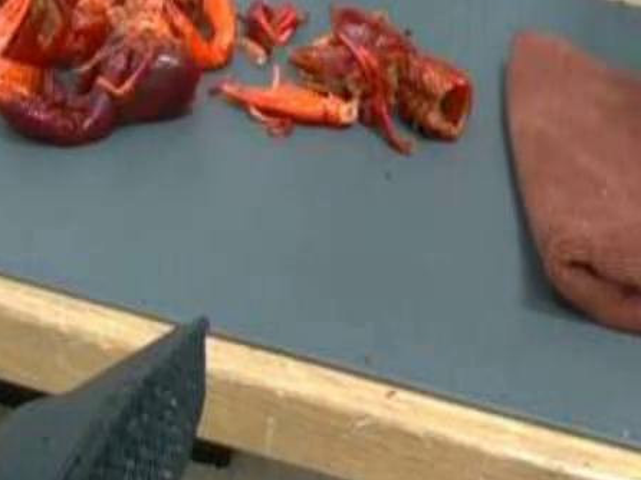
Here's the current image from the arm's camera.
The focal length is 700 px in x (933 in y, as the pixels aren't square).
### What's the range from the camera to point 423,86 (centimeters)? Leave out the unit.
32.9

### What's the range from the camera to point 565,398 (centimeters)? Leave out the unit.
20.7

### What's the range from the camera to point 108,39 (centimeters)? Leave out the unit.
33.1

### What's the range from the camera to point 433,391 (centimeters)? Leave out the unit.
20.9

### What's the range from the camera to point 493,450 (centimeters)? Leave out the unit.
19.5

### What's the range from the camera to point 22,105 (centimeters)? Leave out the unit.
29.9

